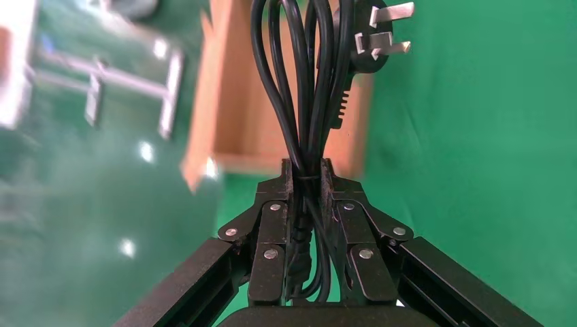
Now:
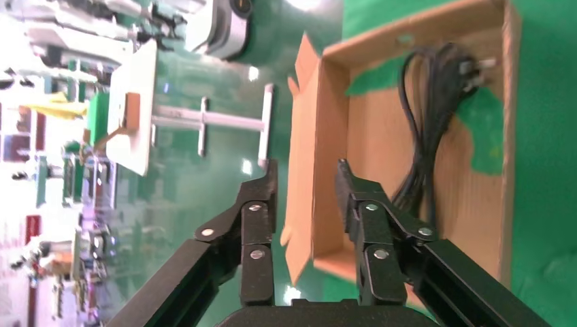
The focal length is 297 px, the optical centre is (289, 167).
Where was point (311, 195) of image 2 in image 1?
[212, 106]
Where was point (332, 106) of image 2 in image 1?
[238, 29]
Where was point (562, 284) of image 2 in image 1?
[395, 154]
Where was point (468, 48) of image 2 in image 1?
out of view
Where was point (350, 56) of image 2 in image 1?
out of view
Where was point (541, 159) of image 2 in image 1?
[390, 66]
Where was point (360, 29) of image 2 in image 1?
out of view
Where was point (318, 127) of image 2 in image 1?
[224, 45]
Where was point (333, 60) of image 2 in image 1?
out of view
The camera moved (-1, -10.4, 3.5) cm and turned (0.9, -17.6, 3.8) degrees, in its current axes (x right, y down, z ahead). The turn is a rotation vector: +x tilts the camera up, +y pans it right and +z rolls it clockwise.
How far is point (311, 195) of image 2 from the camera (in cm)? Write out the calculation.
In image 1: (212, 106)
Lens distortion: small
With the camera's turn undone = (212, 106) rotated by (-0.9, 17.6, -3.8) degrees = (301, 115)
Parallax in y = 115 - 195 = -80 px
Pixels from centre = 115 - 167 = -52 px
Depth = (focal length * move down - pixels from centre * move ahead) / parallax = (297 * (-10.4) - (-52) * 3.5) / (-80) = (-3088.8 - (-182)) / (-80) = -2906.8 / (-80) = 36.3 cm
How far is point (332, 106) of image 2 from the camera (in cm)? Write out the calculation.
In image 1: (238, 29)
Lens distortion: small
With the camera's turn undone = (238, 29) rotated by (-0.9, 17.6, -3.8) degrees = (321, 37)
Parallax in y = 37 - 106 = -69 px
Pixels from centre = 37 - 167 = -130 px
Depth = (focal length * move down - pixels from centre * move ahead) / parallax = (297 * (-10.4) - (-130) * 3.5) / (-69) = (-3088.8 - (-455)) / (-69) = -2633.8 / (-69) = 38.2 cm
